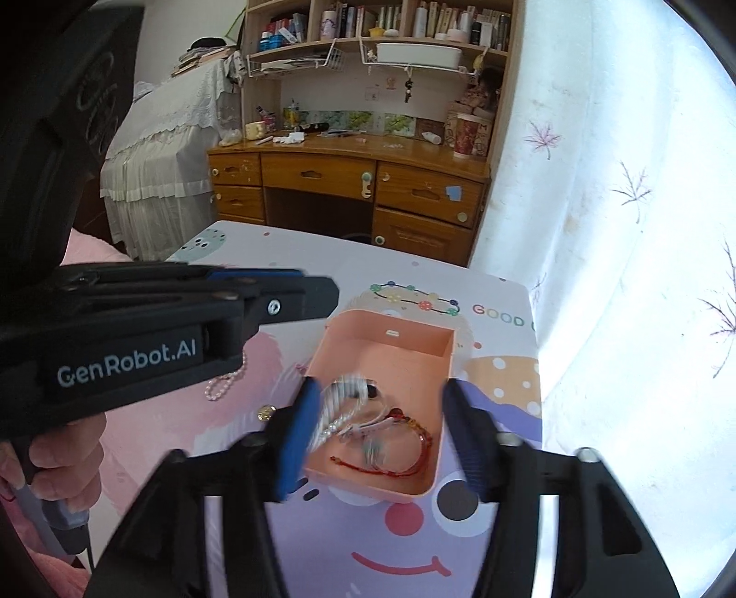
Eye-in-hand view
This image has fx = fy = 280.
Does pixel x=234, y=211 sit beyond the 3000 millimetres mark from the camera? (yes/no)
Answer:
no
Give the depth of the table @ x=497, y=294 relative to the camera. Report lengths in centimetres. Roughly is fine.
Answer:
Roughly 43 centimetres.
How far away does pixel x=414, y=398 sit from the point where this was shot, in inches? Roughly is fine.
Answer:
11 inches.
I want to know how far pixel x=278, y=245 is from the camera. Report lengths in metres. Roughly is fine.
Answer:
Estimated at 0.49 metres.
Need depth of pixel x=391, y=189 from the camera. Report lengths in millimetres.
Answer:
860 millimetres from the camera.
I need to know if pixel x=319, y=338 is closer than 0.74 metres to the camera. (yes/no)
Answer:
yes
